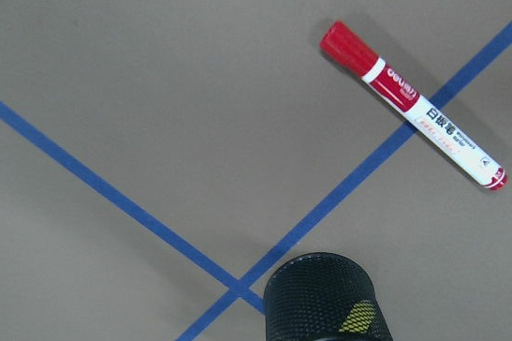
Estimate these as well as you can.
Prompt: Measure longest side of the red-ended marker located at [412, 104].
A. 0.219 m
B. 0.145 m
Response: B

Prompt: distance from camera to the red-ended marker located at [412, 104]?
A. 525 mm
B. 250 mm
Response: B

